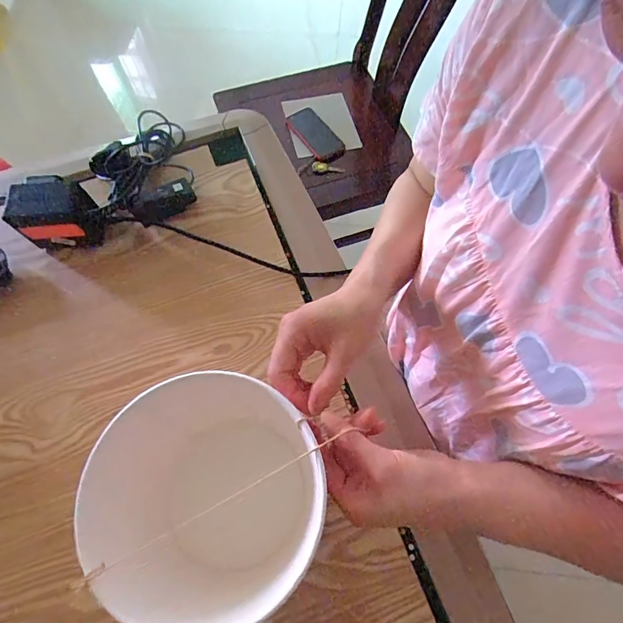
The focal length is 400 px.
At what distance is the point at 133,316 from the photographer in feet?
1.520

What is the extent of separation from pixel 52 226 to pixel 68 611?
1.265 feet

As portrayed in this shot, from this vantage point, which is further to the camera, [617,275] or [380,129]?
[380,129]

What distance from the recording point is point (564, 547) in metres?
0.298

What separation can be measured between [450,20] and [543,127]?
0.770 m

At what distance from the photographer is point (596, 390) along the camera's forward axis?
258 mm

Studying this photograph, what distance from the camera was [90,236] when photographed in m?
0.480

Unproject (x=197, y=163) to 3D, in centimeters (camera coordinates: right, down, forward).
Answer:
(-15.3, -20.0, 54.2)

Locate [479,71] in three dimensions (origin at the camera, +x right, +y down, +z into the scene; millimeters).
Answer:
(111, -160, 267)

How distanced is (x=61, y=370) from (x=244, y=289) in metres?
0.217

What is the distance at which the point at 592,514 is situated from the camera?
29.8 centimetres

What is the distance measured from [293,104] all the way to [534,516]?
1030 millimetres

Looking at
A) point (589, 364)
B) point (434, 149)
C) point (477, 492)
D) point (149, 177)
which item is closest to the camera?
point (589, 364)

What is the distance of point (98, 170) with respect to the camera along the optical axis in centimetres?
49.6

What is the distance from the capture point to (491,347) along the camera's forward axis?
32.5 centimetres

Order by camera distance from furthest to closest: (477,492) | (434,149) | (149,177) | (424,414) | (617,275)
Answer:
1. (149,177)
2. (424,414)
3. (434,149)
4. (477,492)
5. (617,275)

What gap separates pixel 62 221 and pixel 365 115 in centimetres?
82.6

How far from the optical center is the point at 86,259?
19.37 inches

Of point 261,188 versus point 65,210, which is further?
point 261,188

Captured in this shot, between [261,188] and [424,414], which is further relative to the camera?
[261,188]

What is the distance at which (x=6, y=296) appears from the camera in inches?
18.64

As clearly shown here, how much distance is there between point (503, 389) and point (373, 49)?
105.7 cm

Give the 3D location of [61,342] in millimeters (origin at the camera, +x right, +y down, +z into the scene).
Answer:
(-282, 35, 453)
